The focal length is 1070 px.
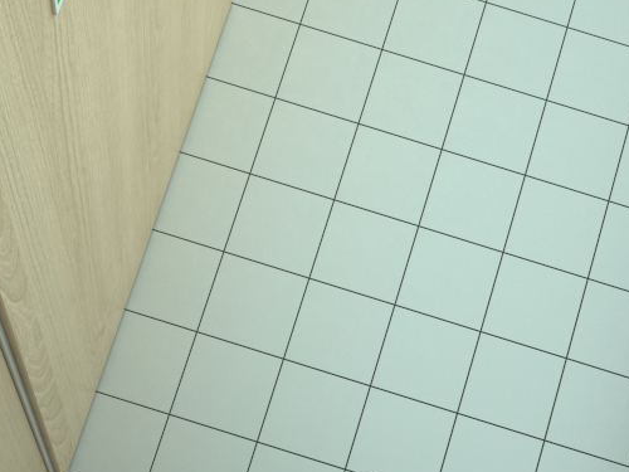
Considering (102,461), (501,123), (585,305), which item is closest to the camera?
(102,461)

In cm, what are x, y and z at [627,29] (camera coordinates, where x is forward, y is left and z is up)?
(470, -117, 72)

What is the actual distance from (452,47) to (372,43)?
301 mm

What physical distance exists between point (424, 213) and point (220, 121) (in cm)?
82

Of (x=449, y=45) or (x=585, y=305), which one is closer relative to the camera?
(x=585, y=305)

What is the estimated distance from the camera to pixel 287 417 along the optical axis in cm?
378

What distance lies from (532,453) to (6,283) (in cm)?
217

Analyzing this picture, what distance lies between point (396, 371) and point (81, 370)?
3.81 ft

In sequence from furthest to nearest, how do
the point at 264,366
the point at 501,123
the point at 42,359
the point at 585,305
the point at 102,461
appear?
the point at 501,123 → the point at 585,305 → the point at 264,366 → the point at 102,461 → the point at 42,359

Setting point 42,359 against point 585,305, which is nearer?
point 42,359

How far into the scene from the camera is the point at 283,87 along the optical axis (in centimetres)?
440

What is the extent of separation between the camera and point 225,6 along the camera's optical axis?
4.40 m

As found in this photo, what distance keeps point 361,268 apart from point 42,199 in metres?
1.79

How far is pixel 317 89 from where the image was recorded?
441 cm

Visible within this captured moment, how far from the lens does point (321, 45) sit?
450 cm

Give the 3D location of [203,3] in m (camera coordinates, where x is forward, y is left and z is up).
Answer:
(3.91, 0.37, 0.72)

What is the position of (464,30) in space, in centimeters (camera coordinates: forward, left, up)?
(461, -55, 72)

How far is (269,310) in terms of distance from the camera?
397 centimetres

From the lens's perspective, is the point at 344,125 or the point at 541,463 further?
the point at 344,125

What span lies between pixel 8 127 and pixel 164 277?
186 cm

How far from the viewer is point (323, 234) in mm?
4133

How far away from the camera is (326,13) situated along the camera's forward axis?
457cm

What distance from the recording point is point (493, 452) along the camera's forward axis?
12.5 feet
